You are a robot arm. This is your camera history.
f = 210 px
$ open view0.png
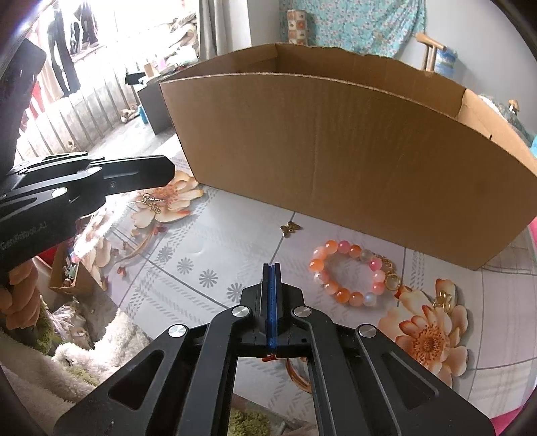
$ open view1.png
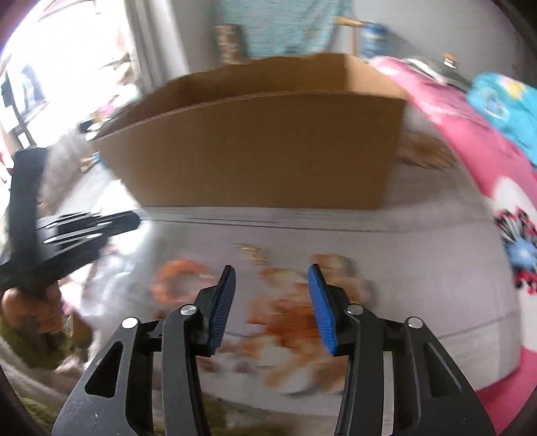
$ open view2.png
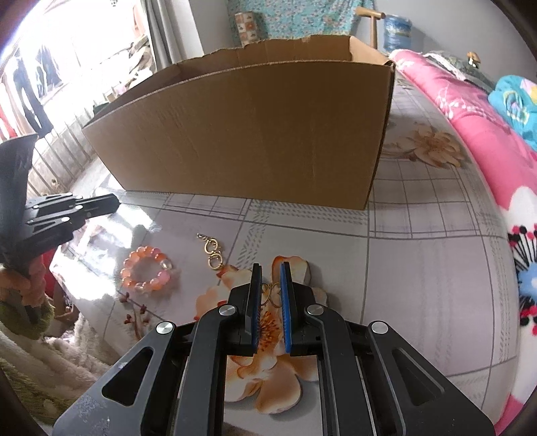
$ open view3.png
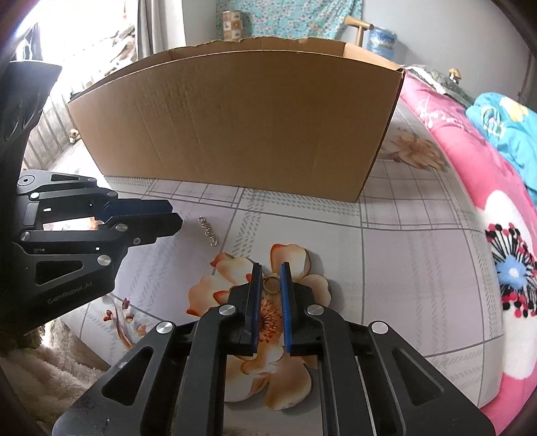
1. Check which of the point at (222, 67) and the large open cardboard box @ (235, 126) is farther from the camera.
The large open cardboard box @ (235, 126).
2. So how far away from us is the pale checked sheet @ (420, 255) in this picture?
Roughly 5.0 inches.
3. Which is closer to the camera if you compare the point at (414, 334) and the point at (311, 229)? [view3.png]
The point at (414, 334).
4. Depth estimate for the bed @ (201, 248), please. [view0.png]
Roughly 6.4 inches.
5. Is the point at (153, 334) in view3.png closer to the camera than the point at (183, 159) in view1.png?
Yes.
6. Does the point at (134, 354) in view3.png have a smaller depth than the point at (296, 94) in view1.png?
Yes.
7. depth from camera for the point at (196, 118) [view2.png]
Roughly 4.6 inches.
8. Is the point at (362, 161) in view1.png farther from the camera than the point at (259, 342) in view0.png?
Yes.
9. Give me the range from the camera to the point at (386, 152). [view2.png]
Roughly 7.5 inches.
